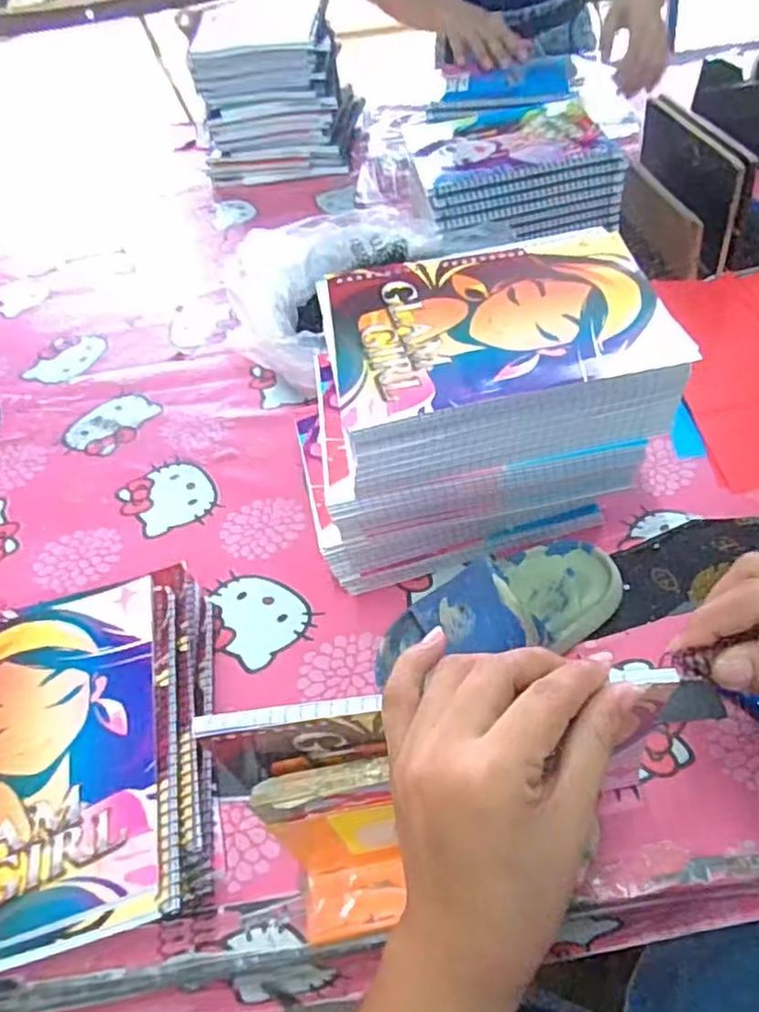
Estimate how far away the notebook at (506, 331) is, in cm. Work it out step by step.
Edges: (329, 357), (655, 293)
Real size ≈ 20.2 cm
Size in pixels = √((655 − 329)² + (357 − 293)²) = 332 px
Focal length ≈ 700 px
Depth = focal length × real size / size in pixels = 700 × 20.2 / 332 = 42.6 cm
